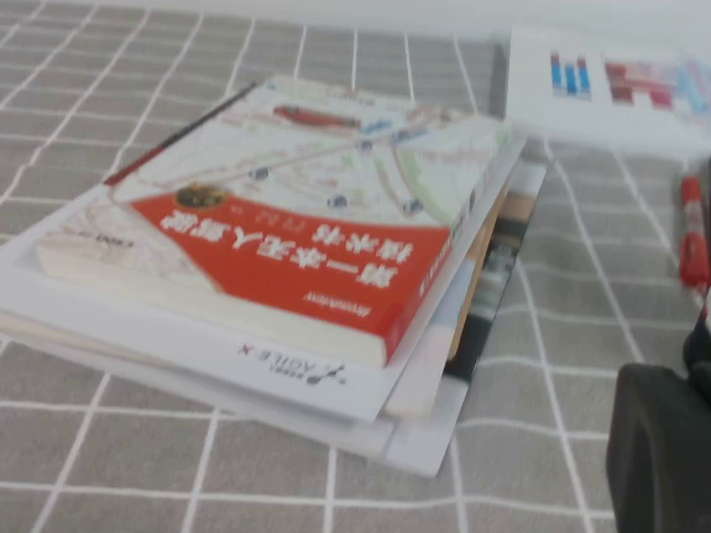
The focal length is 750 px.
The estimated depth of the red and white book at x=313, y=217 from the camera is 37.9 centimeters.
